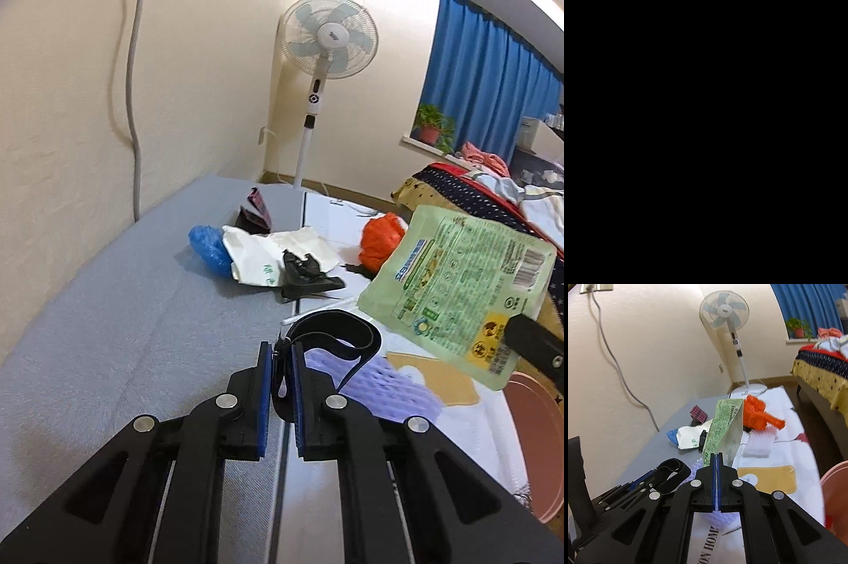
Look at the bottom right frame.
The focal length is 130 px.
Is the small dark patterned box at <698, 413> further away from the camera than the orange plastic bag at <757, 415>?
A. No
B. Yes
B. Yes
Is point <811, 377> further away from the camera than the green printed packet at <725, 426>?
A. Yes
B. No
A. Yes
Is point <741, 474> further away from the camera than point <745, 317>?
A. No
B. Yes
A. No
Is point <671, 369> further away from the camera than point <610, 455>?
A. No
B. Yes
B. Yes
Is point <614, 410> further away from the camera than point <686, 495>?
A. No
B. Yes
B. Yes
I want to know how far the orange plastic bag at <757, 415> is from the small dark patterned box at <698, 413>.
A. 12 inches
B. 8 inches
B. 8 inches
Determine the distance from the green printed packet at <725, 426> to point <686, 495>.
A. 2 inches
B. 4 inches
B. 4 inches
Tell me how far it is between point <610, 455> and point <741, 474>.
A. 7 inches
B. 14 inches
B. 14 inches
